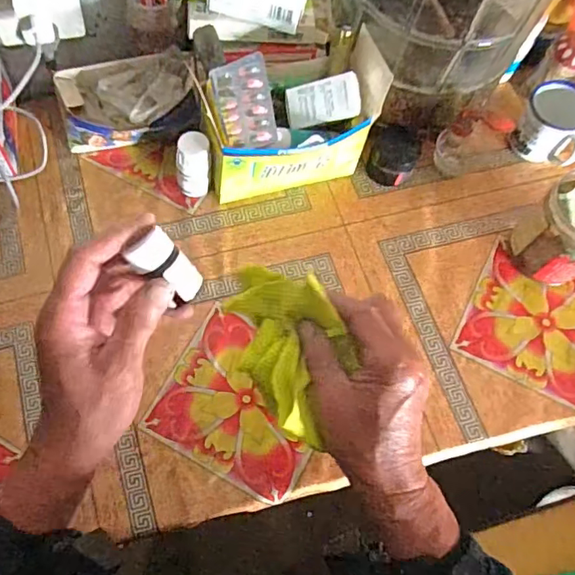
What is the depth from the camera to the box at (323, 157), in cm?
55.0
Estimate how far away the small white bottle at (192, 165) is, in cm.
57.2
